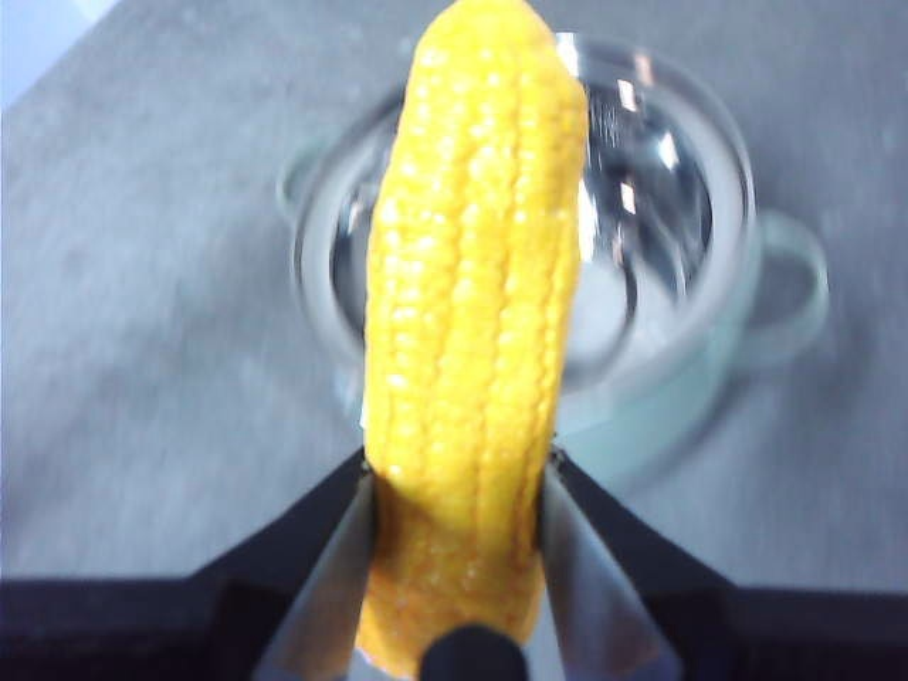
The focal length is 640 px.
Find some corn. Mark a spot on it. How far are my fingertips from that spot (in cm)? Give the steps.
Where the fingertips would meet: at (464, 461), depth ≈ 13.4 cm
Corn: at (474, 254), depth ≈ 10.4 cm
Ahead = object depth − fingertip depth = 10.4 − 13.4 = -3.0 cm
Right of the fingertips ≈ 0.2 cm
Down from the fingertips ≈ -4.0 cm
Straight-line distance = √(ahead² + right² + down²) = √((-3.0)² + 0.2² + (-4.0)²) = 5.0 cm
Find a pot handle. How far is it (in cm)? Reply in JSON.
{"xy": [768, 344], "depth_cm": 28.6}
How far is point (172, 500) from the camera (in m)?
0.450
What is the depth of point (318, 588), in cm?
5.9
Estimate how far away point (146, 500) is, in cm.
45.4
